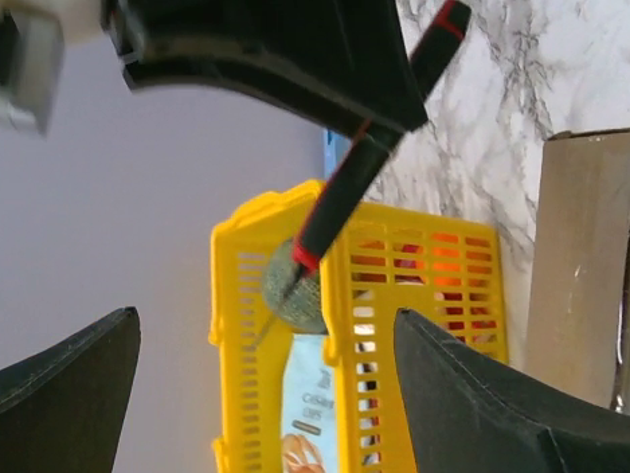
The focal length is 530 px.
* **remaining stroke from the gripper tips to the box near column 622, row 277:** 0.09 meters
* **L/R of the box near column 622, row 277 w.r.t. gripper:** right
